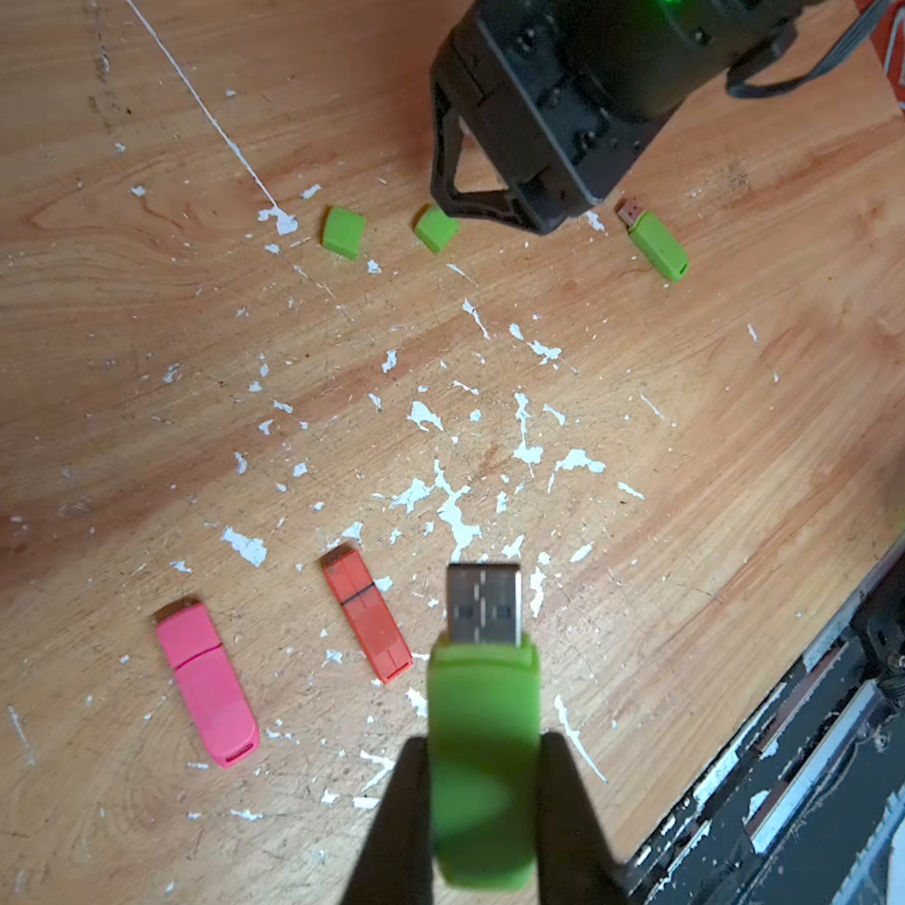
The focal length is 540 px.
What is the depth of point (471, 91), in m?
0.18
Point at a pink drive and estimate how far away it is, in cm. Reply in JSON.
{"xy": [208, 696], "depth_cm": 20.9}
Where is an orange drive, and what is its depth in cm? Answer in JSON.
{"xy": [367, 616], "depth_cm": 23.6}
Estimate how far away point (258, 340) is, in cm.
24.0
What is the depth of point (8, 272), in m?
0.21
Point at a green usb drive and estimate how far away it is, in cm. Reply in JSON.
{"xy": [484, 790], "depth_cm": 8.5}
